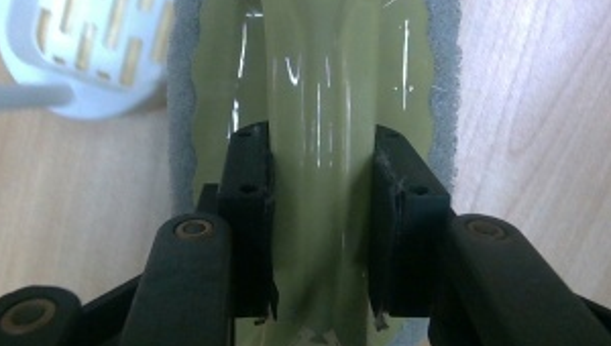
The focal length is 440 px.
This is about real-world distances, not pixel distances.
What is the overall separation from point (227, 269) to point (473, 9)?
13.3 centimetres

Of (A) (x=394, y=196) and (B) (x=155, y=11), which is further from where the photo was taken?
(B) (x=155, y=11)

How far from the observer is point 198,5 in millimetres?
114

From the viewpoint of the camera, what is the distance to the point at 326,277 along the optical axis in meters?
0.091

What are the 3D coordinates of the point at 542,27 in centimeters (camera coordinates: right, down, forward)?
(8.1, -5.0, 15.4)

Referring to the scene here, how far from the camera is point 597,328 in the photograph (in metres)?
0.056

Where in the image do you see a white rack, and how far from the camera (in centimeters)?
(96, 3), 14.9 centimeters

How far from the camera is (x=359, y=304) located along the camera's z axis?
0.093 metres

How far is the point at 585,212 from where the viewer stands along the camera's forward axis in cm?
16.6

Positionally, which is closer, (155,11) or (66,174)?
(155,11)

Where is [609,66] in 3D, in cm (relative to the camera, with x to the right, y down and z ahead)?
(10.3, -3.6, 15.5)

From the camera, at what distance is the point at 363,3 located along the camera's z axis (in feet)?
0.287

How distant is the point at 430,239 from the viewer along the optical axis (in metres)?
0.079

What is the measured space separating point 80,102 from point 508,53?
5.80 inches

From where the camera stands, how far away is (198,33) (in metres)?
0.115

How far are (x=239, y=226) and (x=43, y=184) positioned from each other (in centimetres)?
14.2

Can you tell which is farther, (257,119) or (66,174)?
(66,174)

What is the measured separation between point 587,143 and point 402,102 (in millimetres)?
93
